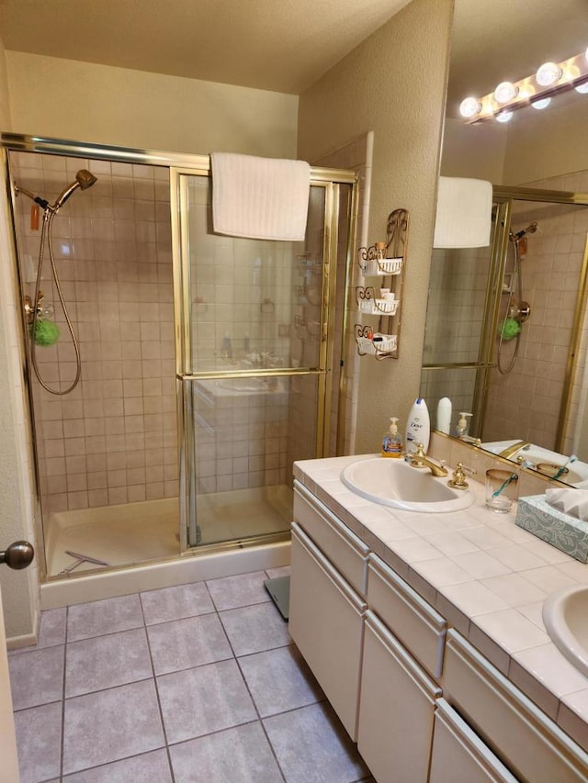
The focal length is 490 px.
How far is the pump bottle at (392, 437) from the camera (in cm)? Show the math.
Edges: (393, 417), (392, 457)
Physical size ≈ 16.2 cm
Apparent size = √((393 - 392)² + (457 - 417)²) = 40 px
Distance = focal length · physical size / apparent size = 490 · 16.2 / 40 = 198.4 cm
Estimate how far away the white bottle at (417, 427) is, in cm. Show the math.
Edges: (416, 399), (416, 451)
Physical size ≈ 20.3 cm
Apparent size = 451 - 399 = 52 px
Distance = focal length · physical size / apparent size = 490 · 20.3 / 52 = 191.3 cm
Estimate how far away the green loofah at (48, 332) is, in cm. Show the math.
Edges: (47, 318), (47, 347)
Physical size ≈ 15.8 cm
Apparent size = 347 - 318 = 29 px
Distance = focal length · physical size / apparent size = 490 · 15.8 / 29 = 267.0 cm
